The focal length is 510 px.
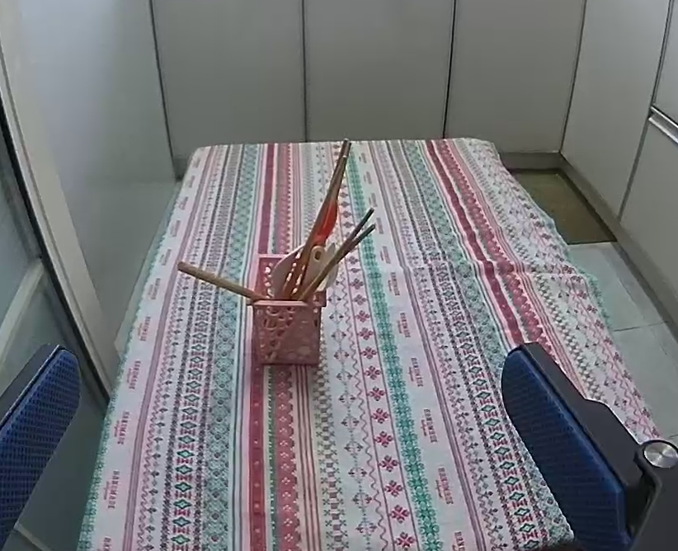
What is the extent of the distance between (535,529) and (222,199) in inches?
26.55

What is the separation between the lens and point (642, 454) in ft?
0.250

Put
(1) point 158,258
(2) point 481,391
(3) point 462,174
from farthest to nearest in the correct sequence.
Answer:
(3) point 462,174, (1) point 158,258, (2) point 481,391

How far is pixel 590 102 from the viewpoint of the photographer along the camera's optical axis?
1.270m

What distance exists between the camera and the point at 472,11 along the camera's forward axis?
1196 mm

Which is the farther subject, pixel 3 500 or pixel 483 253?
pixel 483 253

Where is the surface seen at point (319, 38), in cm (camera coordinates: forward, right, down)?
(122.2, -4.4, -61.7)

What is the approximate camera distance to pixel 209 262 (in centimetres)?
69.8

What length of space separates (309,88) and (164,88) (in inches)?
16.11

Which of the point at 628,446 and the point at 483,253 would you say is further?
the point at 483,253

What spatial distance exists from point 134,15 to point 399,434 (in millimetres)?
1083

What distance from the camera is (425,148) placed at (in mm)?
966

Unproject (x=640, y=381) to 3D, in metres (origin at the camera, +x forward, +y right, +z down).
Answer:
(0.918, 0.634, 0.242)

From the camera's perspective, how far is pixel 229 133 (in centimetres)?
138.8

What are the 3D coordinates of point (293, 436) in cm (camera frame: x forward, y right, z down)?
(49.5, -4.4, 16.4)

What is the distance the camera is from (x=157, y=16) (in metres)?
1.142

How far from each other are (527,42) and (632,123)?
39.0 centimetres

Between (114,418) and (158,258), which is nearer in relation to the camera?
(114,418)

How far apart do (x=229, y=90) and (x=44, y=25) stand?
0.707 metres

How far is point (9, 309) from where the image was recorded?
42.1 cm

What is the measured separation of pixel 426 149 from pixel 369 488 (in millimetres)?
697

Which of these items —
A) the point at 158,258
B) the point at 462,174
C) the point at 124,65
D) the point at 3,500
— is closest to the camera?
the point at 3,500

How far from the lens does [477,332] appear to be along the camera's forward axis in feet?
1.988
